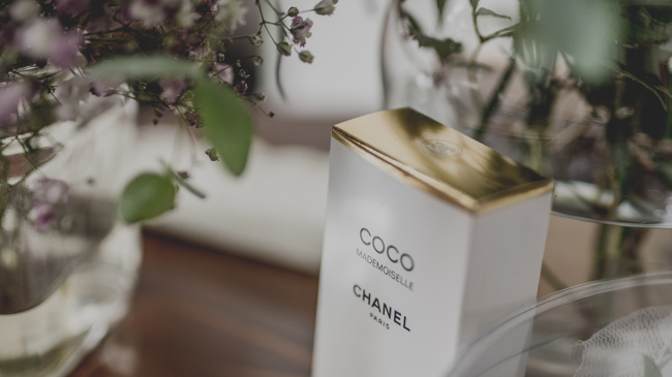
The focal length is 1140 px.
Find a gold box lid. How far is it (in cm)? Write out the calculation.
Location: (439, 159)
Opposite edges: (338, 124), (551, 190)
Apparent size = √((551 - 338)² + (190 - 124)²) = 223 px
True size ≈ 8.1 cm
Distance from the camera = focal length · true size / apparent size = 1140 · 8.1 / 223 = 41.4 cm
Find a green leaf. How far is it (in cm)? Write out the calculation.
Location: (146, 67)
Opposite edges: (87, 68), (202, 68)
Apparent size = 202 - 87 = 115 px
True size ≈ 3.5 cm
Distance from the camera = focal length · true size / apparent size = 1140 · 3.5 / 115 = 34.7 cm
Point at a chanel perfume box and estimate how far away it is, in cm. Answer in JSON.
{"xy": [416, 270], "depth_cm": 42.0}
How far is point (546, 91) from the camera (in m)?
0.467
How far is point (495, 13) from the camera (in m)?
0.450
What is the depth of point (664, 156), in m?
0.466
